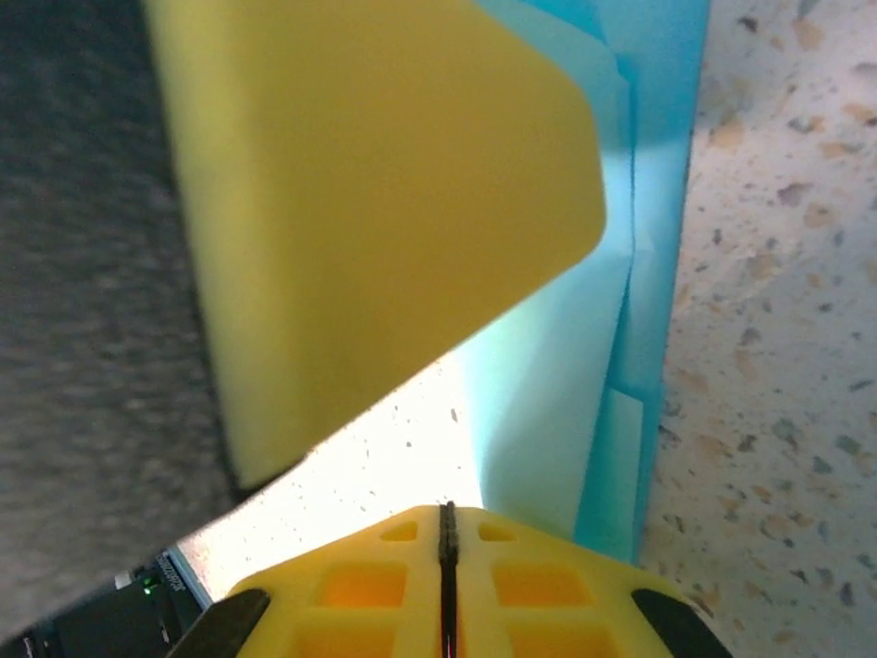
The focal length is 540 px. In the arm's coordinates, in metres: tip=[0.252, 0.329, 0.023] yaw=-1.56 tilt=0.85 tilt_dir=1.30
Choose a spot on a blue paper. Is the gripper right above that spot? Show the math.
Blue paper: pixel (565, 370)
Going straight down, the gripper lands at: (502, 503)
Gap right in the image ≈ 0.013 m
Gap up in the image ≈ 0.030 m
Image right, in the arm's axes = (cos(yaw), sin(yaw)) = (cos(-1.56), sin(-1.56)) = (0.011, -1.000)
Image up, in the arm's axes = (-sin(yaw), cos(yaw)) = (1.000, 0.011)
Move = gap right · image right + gap up · image up = 0.013 · (0.011, -1.000) + 0.030 · (1.000, 0.011) = (0.030, -0.013) m
Goal = tip + move = (0.252, 0.329) + (0.030, -0.013) = (0.282, 0.316) m
Distance to move = √(0.030² + (-0.013)²) = 0.033 m
Lined up (within 0.02 m)? 0.033 ≥ 0.02, so no
